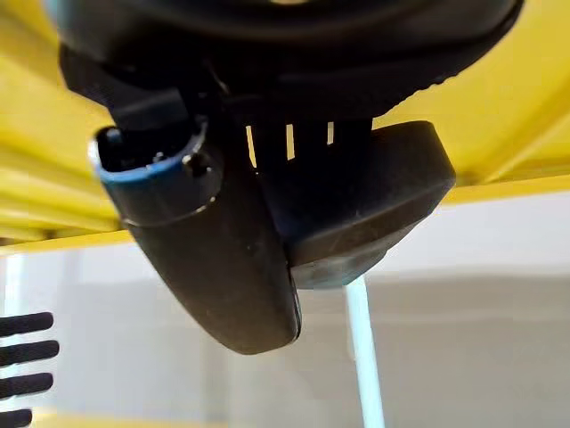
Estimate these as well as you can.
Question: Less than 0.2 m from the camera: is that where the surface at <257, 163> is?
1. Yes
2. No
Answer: 1.

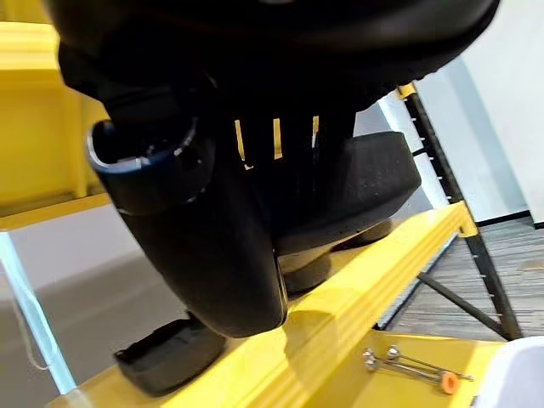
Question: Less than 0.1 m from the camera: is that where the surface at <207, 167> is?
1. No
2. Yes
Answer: 2.

